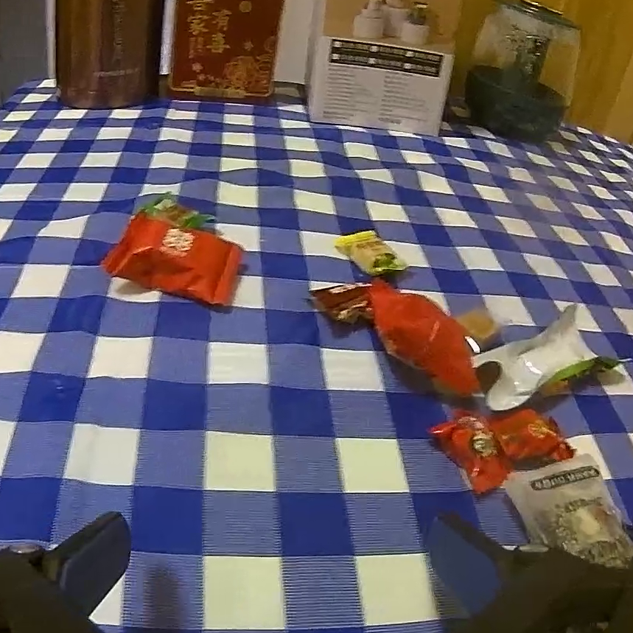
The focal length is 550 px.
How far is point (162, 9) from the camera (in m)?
0.441
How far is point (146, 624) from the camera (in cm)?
16.5
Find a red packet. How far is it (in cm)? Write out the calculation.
Location: (175, 263)
Endpoints: (119, 242), (236, 278)
Size in pixels = √((236 - 119)² + (278 - 242)²) = 122 px
Actual size ≈ 6.5 cm
Distance = focal length × actual size / size in pixels = 550 × 6.5 / 122 = 29.3 cm
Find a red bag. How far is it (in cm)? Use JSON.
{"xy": [422, 340], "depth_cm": 23.5}
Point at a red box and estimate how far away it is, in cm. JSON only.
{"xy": [231, 23], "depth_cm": 44.6}
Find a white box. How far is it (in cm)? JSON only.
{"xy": [385, 46], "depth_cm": 44.2}
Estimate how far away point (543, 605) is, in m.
0.072
